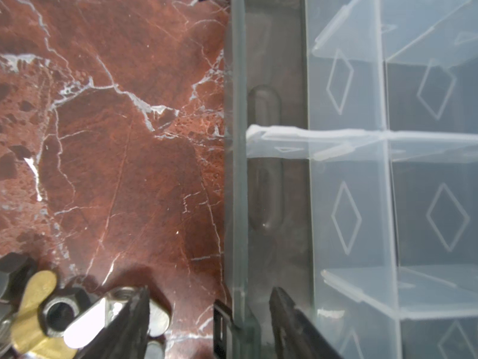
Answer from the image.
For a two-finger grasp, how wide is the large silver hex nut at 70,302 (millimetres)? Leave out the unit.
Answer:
17
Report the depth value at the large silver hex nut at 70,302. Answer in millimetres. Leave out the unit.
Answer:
112
